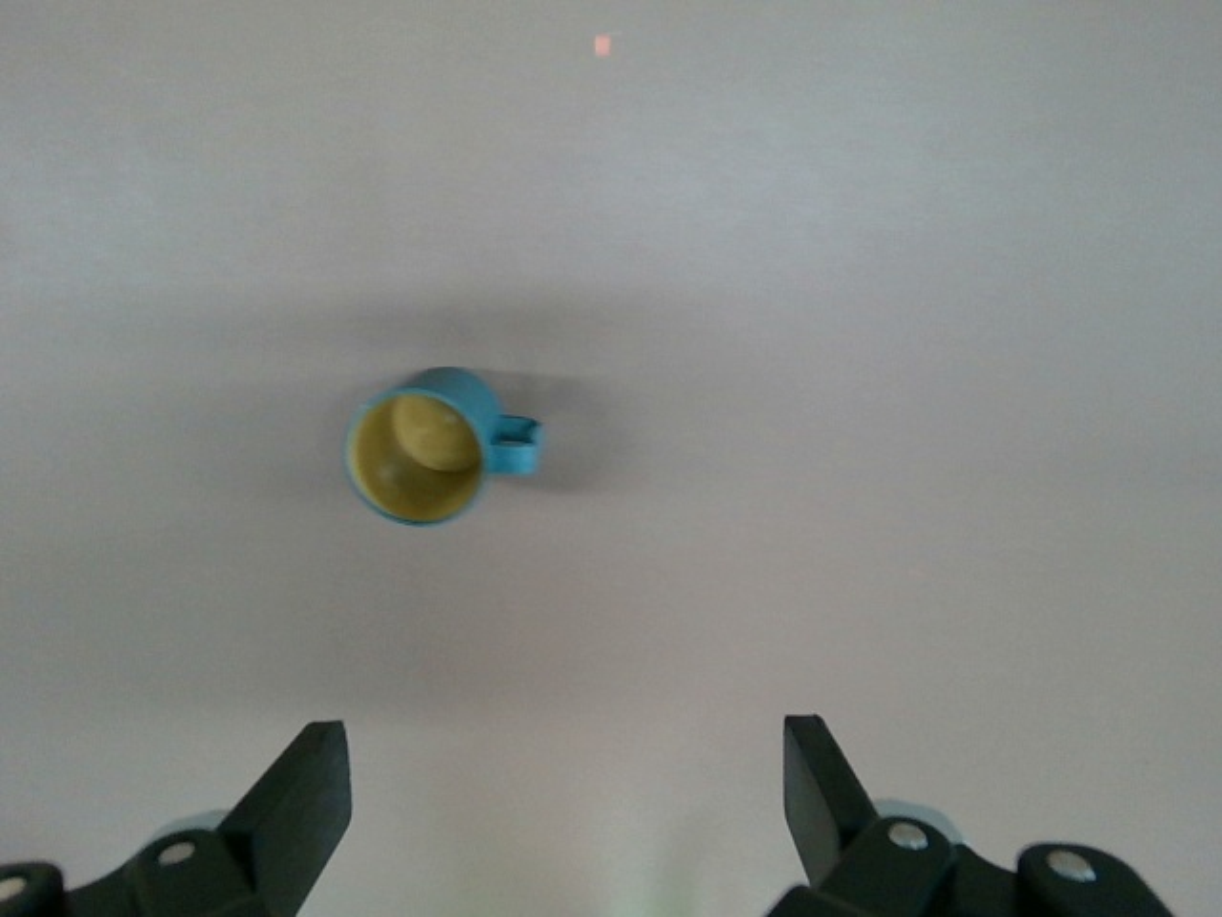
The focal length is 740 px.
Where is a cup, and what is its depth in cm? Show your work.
Location: (426, 440)
Endpoints: (355, 490), (498, 410)
Apparent span = √((498 − 355)² + (490 − 410)²) = 164 px
Actual span ≈ 10.2 cm
Depth = focal length × actual span ÷ apparent span = 740 × 10.2 ÷ 164 = 46.0 cm
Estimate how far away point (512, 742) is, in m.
0.583
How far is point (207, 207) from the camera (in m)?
0.469
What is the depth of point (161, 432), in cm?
51.2
